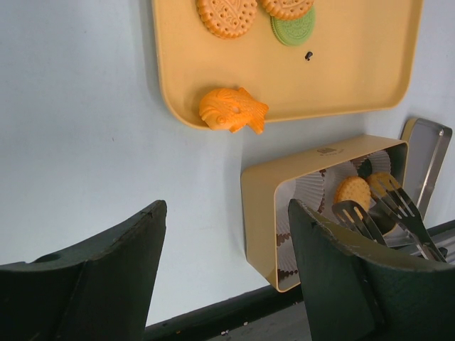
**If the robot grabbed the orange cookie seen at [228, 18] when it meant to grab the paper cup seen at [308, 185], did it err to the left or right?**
left

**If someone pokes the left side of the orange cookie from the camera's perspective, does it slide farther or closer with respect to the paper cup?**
closer

